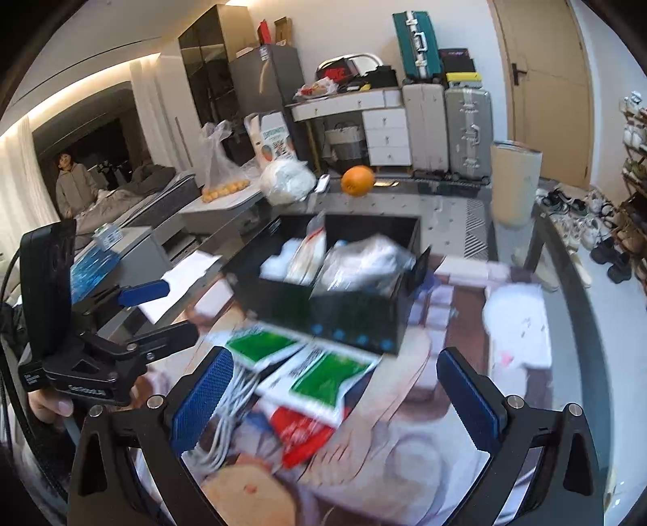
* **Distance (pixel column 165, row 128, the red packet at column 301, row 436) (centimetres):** 391.1
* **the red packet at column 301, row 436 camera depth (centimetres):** 14.5
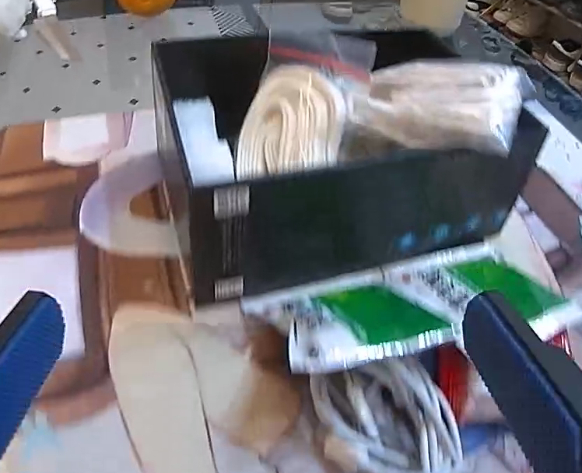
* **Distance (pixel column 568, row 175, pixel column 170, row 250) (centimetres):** 28.2
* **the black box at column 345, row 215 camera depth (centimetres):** 19.5
